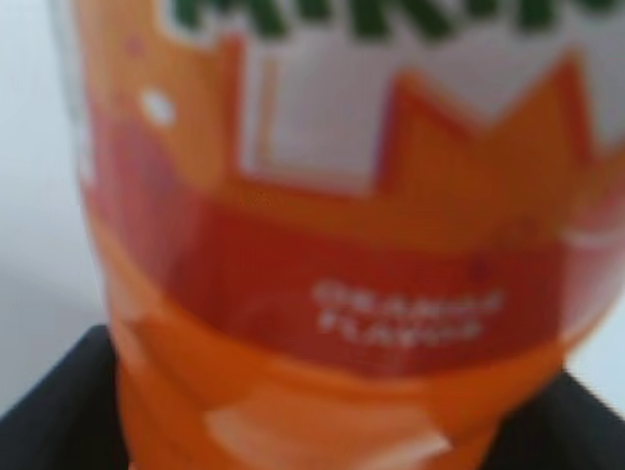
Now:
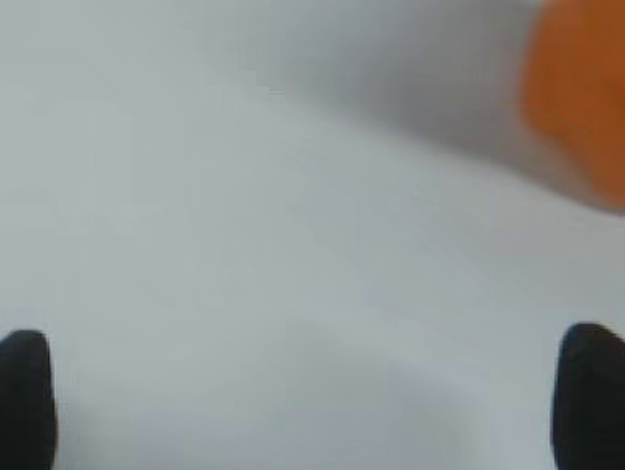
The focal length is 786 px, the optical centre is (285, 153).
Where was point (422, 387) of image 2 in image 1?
out of view
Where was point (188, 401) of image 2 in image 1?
out of view
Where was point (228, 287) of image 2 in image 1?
out of view
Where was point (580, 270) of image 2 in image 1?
out of view
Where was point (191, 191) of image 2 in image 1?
out of view
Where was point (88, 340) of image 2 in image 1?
out of view
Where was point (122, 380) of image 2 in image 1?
out of view
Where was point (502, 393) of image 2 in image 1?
out of view
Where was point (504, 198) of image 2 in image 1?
out of view
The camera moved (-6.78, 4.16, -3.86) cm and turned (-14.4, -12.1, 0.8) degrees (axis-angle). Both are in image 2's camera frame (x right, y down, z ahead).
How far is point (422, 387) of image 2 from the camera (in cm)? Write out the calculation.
Match in image 1: out of view, so can't triangulate
Depth by eye ≈ 17.1 cm
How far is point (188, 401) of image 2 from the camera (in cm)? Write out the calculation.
Match in image 1: out of view, so can't triangulate
Depth by eye ≈ 17.5 cm
